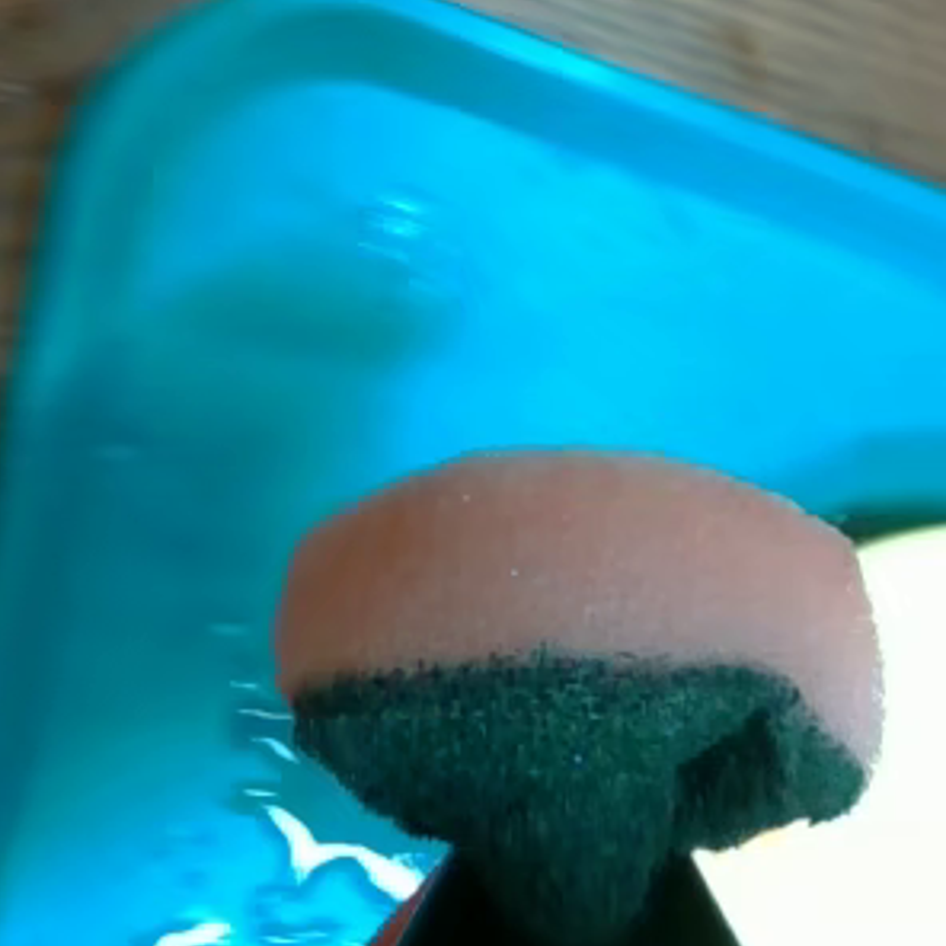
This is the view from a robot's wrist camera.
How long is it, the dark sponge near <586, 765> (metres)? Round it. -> around 0.03 metres
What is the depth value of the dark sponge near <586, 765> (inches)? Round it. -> Somewhere near 3 inches.
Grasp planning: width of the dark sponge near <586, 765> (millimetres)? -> 19 millimetres
